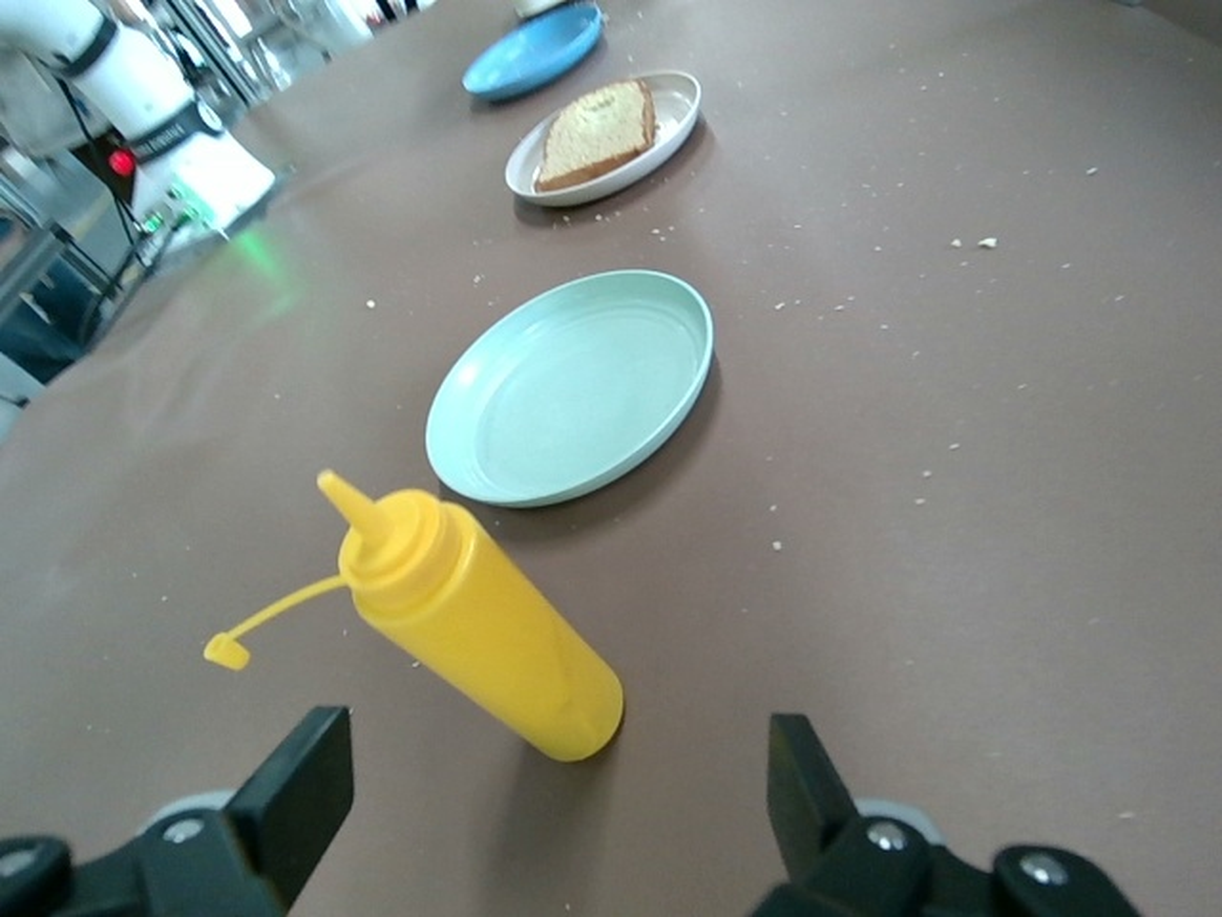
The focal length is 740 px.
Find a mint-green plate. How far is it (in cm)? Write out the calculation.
Position in the image: (583, 381)
Opposite edges: (442, 477), (704, 302)
Apparent size = √((704 - 442)² + (477 - 302)²) = 315 px
Real size ≈ 19.4 cm
Depth = focal length · real size / apparent size = 740 · 19.4 / 315 = 45.6 cm
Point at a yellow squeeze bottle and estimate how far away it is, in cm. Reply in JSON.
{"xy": [426, 574], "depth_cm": 22.5}
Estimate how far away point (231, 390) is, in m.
0.710
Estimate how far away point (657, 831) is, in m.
0.290
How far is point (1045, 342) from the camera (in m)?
0.365
